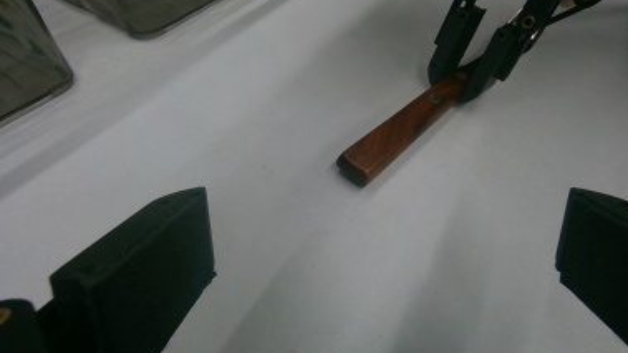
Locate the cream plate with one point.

The camera can't see the cream plate from here.

